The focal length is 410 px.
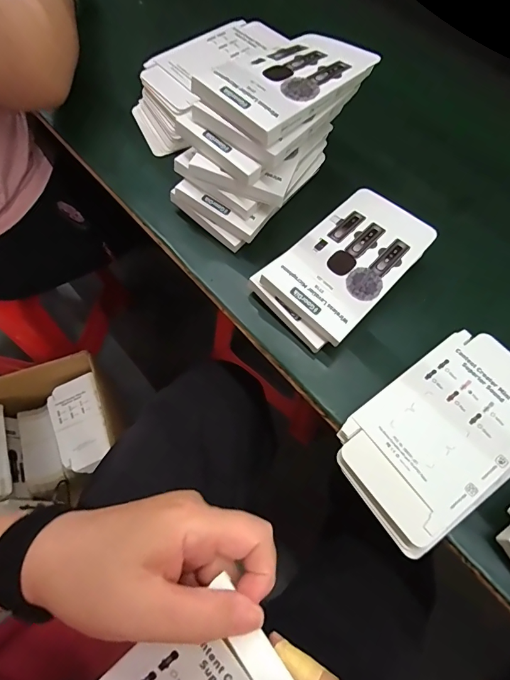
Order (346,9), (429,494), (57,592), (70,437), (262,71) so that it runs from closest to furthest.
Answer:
(57,592) → (429,494) → (262,71) → (70,437) → (346,9)

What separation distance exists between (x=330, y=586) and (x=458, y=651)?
2.144 ft

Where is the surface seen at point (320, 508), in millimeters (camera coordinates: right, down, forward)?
(106, 272, 660)

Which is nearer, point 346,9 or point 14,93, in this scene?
point 14,93

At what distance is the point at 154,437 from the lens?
506 mm

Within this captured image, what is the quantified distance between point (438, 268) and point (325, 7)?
3.786ft

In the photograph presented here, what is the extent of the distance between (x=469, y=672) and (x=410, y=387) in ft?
2.973

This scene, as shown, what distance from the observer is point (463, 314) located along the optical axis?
0.434m

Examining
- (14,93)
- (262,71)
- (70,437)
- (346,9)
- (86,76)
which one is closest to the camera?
(262,71)

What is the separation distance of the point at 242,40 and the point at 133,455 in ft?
1.872

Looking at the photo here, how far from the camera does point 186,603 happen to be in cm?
20.0

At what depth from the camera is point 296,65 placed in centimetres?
40.1

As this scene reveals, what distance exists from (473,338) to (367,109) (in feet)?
1.002

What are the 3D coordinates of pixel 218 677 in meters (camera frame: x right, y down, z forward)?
(-0.018, 0.168, 0.203)

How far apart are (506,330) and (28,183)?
0.697 meters

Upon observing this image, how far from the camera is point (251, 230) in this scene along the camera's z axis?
1.448 ft

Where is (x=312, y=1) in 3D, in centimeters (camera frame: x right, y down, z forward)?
(16.8, -99.1, 119.6)

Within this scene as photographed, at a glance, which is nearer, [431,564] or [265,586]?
[265,586]

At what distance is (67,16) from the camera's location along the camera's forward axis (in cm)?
51.6

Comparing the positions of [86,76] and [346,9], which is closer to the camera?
[86,76]

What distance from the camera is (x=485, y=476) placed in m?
0.350

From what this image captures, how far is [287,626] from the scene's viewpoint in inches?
19.99

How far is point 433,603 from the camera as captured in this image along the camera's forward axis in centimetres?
51.9
